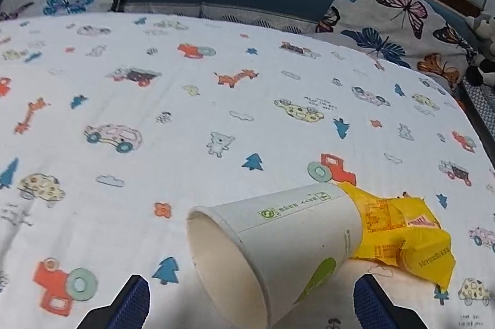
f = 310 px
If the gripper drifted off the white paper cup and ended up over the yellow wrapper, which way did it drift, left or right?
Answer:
right
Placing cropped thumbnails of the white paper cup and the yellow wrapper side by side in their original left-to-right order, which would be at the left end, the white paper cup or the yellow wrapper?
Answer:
the white paper cup
